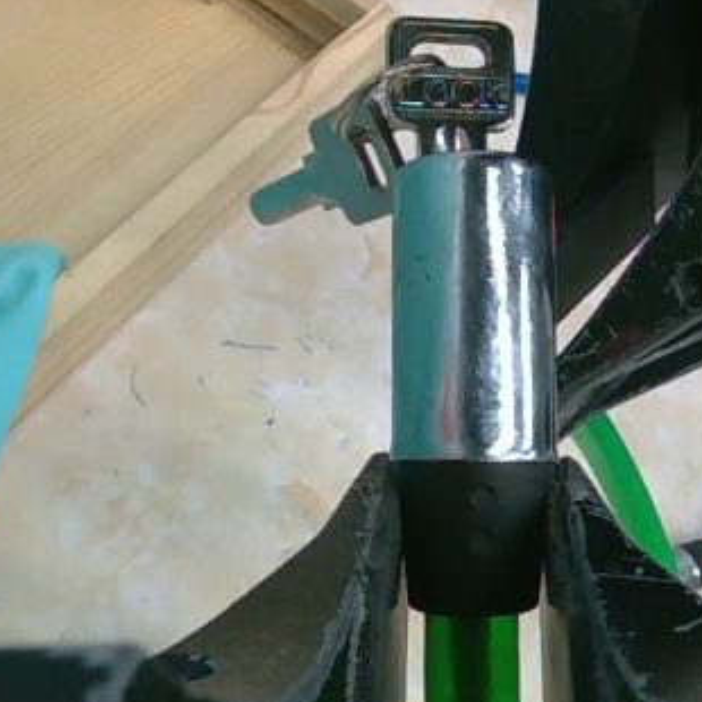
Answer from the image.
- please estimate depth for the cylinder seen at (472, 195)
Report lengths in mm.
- 123 mm
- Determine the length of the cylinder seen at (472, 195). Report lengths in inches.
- 1.5 in
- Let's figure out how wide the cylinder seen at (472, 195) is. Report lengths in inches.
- 0.8 in
